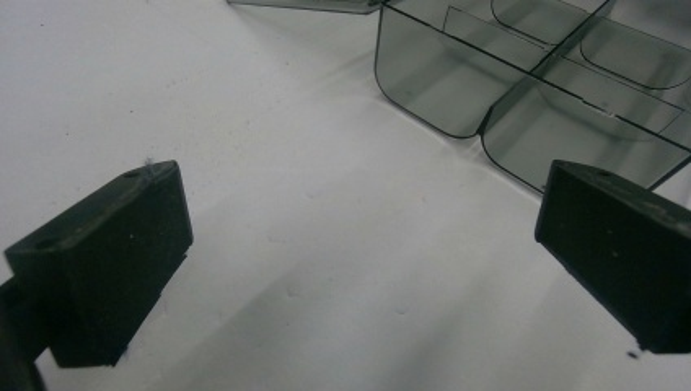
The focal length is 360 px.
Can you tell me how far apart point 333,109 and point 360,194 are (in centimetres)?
5.3

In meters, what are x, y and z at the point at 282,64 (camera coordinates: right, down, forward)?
(-0.035, -0.072, 0.193)

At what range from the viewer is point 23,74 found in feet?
0.56

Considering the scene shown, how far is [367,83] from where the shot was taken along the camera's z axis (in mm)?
189

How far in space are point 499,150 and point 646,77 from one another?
0.14 m

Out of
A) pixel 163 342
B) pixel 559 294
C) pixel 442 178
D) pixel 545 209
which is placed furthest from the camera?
pixel 442 178

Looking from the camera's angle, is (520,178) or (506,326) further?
(520,178)

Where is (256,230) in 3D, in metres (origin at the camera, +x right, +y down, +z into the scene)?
(-0.033, 0.013, 0.130)

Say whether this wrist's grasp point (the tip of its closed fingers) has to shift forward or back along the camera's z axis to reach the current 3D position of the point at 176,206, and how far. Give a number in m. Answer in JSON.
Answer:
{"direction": "back", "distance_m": 0.035}

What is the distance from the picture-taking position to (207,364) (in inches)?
4.03

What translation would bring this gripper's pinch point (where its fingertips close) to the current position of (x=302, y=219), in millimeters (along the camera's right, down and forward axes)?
(-21, 13, 27)

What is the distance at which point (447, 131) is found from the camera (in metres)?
0.17

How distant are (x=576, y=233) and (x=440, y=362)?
64 mm

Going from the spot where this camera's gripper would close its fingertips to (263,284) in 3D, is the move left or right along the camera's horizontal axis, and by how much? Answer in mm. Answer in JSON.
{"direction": "left", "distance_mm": 32}

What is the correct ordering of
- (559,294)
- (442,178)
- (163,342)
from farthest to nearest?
1. (442,178)
2. (559,294)
3. (163,342)

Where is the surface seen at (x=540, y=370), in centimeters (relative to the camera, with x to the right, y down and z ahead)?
(6.1, 5.5, 11.0)

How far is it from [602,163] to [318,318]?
0.11m

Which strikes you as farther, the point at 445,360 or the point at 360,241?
the point at 360,241

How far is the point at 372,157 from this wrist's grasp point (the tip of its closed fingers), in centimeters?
5.1

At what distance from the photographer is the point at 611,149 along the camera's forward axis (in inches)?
4.68

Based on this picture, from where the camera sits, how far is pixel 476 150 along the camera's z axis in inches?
6.50

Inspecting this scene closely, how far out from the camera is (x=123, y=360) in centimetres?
10.1

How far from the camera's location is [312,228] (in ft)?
0.43

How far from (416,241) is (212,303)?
74 mm

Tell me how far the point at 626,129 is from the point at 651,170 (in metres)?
0.02

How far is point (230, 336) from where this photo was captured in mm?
107

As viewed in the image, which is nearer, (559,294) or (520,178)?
(559,294)
